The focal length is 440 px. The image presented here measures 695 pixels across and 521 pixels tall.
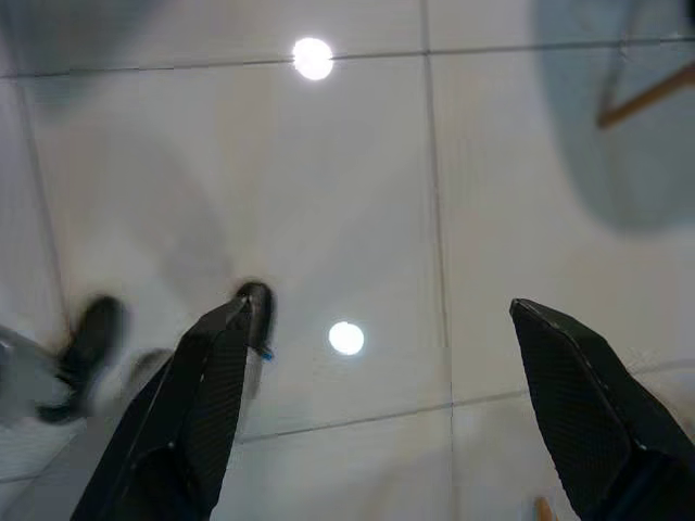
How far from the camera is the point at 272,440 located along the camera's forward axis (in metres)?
0.73

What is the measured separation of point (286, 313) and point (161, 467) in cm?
64.9

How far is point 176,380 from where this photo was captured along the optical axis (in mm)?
77

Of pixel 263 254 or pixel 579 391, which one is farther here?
pixel 263 254

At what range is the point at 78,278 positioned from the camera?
66.7cm

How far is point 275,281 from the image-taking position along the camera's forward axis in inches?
27.77

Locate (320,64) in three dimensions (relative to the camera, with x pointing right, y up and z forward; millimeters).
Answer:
(-42, 302, 702)

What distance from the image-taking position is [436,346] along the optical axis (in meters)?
0.75

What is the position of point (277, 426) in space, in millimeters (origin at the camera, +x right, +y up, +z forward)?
(-116, -282, 731)

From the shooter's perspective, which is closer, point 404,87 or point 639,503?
point 639,503

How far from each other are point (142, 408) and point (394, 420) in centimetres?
74.2

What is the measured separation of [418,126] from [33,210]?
600 millimetres

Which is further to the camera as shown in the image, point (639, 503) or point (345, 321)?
point (345, 321)

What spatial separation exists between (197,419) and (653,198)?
3.278ft

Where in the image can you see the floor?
[358,185]

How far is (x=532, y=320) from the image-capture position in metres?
0.10

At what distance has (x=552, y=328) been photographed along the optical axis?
0.09m

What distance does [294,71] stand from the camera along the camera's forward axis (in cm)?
69.5
